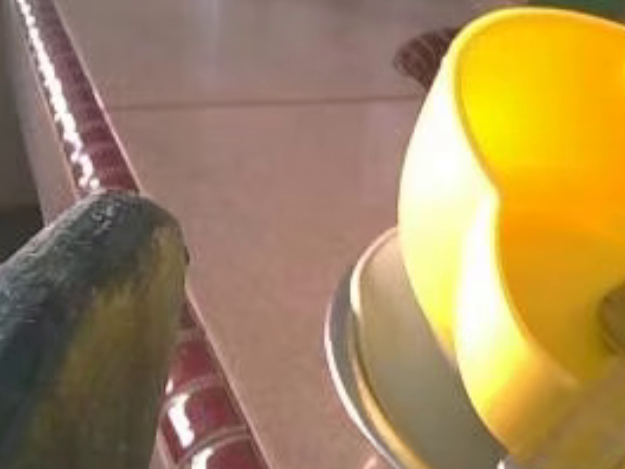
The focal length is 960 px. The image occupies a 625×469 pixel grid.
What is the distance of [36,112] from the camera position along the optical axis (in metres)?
0.453

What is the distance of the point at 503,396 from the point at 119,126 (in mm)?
255

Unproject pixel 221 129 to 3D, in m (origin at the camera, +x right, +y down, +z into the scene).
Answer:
(-0.034, -0.042, 0.376)

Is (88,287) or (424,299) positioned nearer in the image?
(88,287)

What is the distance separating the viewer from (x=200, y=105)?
0.398 metres

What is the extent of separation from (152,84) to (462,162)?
0.265 meters

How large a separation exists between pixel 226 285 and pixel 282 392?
0.049 m

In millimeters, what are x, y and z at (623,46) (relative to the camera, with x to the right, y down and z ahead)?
(78, -47, 228)

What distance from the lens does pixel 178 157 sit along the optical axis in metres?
0.352

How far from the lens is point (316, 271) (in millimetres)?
288

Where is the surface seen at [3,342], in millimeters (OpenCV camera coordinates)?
(-21, 7, 71)

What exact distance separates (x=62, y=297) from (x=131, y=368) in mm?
12

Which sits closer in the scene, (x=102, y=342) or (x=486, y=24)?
(x=102, y=342)

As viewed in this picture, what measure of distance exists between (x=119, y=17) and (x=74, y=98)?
111mm

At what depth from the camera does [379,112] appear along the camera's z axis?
0.405m

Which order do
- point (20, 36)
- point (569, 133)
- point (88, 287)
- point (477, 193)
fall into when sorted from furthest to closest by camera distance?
point (20, 36), point (569, 133), point (477, 193), point (88, 287)

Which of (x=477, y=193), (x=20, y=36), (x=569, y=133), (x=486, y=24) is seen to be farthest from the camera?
(x=20, y=36)

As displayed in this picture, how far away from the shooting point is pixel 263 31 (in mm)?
492

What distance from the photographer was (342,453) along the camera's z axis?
0.220 m

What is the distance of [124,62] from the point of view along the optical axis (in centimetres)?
43.5

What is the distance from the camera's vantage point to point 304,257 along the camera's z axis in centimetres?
29.5

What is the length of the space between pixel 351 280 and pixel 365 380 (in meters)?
0.028

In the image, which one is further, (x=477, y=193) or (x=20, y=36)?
(x=20, y=36)
